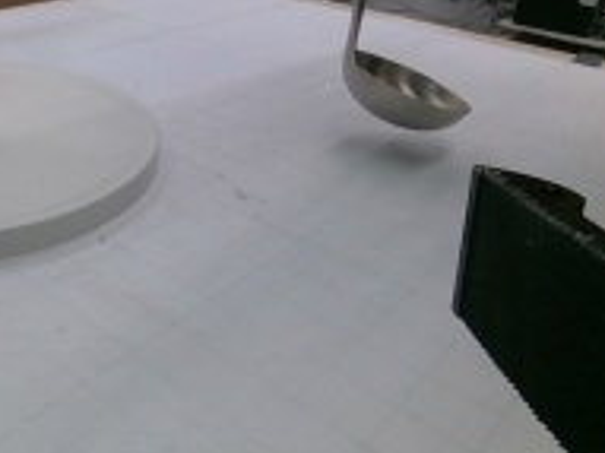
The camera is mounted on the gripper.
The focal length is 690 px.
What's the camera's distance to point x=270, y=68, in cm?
Somewhere near 51.5 centimeters.
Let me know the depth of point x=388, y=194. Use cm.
It's about 34.9 centimeters away.
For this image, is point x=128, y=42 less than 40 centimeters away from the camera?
no
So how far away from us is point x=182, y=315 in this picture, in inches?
About 9.4 inches.
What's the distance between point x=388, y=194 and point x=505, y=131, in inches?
Estimated: 5.5 inches.
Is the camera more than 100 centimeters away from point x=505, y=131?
no
